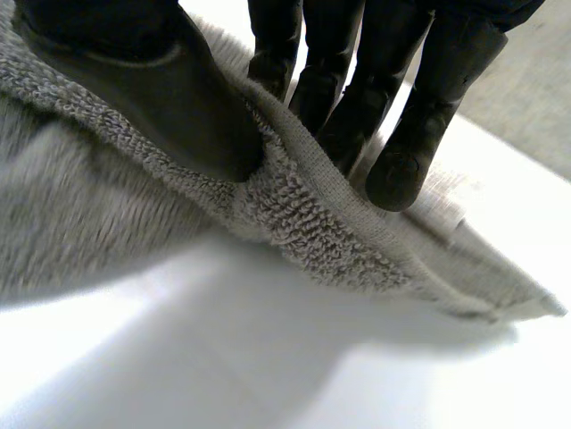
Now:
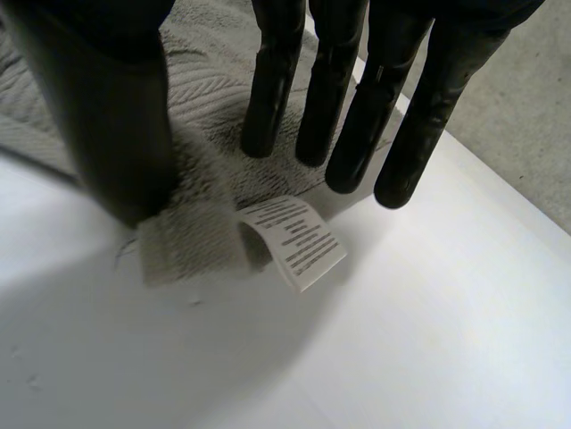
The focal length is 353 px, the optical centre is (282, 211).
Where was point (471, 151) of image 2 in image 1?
[520, 151]
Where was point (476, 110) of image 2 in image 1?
[520, 107]
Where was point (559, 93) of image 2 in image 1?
out of view
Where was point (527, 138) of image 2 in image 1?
out of view
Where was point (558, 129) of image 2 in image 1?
out of view
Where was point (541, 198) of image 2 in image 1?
out of view
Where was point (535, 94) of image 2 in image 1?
out of view
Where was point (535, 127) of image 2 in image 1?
out of view
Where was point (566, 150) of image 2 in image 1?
out of view
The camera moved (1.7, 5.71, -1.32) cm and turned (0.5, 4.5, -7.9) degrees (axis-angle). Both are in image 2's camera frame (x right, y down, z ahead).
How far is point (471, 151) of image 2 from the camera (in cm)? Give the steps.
Match in image 1: (520, 151)
Lens distortion: small
Without the rotation = (520, 151) rotated by (-0.5, -4.5, 7.9) degrees = (487, 187)
Parallax in y = 187 - 151 = 36 px
Pixels from centre = 187 - 211 = -24 px
Depth = (focal length * move down - pixels from centre * move ahead) / parallax = (353 * 5.71 - (-24) * (-1.32)) / 36 = (2015.63 - 31.68) / 36 = 1983.95 / 36 = 55.1 cm
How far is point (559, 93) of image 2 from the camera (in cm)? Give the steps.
Match in image 1: out of view, so can't triangulate
Estimated depth ~ 46.8 cm
